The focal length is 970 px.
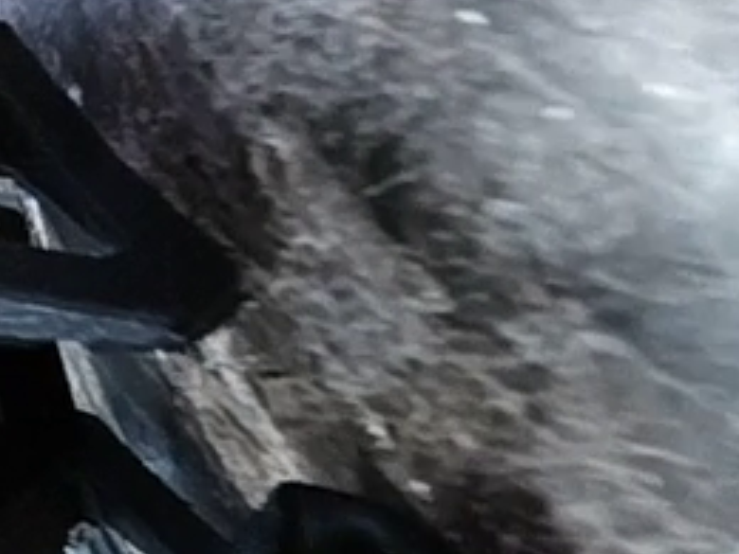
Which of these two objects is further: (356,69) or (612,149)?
(356,69)

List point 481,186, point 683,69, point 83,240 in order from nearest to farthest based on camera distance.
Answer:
point 683,69, point 481,186, point 83,240

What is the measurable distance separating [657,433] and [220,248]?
78mm

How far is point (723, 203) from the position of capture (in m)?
0.060

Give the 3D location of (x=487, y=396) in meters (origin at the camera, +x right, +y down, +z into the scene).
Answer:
(0.011, 0.011, 0.090)

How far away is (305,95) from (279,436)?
54 millimetres

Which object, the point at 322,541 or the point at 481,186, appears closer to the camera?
the point at 481,186

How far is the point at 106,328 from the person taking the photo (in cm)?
11.4

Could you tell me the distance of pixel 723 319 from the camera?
6.3 cm

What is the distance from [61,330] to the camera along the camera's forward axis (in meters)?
0.114

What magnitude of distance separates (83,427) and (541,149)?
0.141 metres

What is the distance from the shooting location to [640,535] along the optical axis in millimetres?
77

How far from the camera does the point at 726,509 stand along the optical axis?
6.7 cm

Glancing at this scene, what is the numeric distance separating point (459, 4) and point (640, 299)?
0.093 feet

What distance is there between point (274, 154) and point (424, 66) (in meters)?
0.034

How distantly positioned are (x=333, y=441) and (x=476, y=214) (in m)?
0.048

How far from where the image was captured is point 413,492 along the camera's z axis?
108 mm

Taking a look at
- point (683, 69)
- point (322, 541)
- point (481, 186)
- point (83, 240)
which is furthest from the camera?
point (83, 240)

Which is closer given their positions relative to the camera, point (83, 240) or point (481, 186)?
point (481, 186)

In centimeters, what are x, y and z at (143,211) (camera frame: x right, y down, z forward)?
(-3.0, -0.9, 12.8)

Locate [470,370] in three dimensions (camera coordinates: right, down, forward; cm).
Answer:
(1.0, 0.9, 9.1)

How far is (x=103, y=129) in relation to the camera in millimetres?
168

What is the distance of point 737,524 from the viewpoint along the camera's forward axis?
2.63 inches
